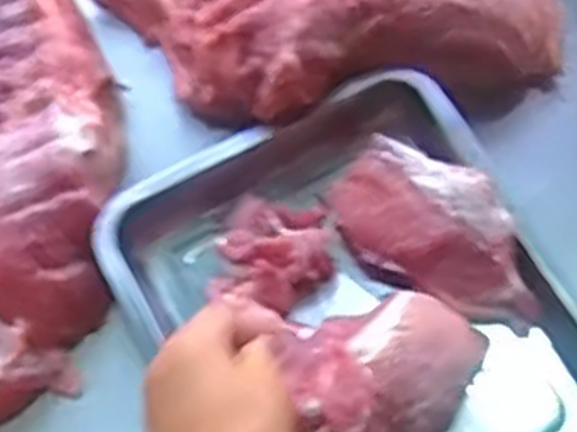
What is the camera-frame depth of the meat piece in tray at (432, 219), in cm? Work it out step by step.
Edges: (325, 201), (534, 296)
True span parallel to the image plane ≈ 15.1 cm
Apparent span = √((534 - 325)² + (296 - 201)²) = 230 px
Focal length ≈ 1040 px
Depth = focal length × true span / apparent span = 1040 × 15.1 / 230 = 68.3 cm
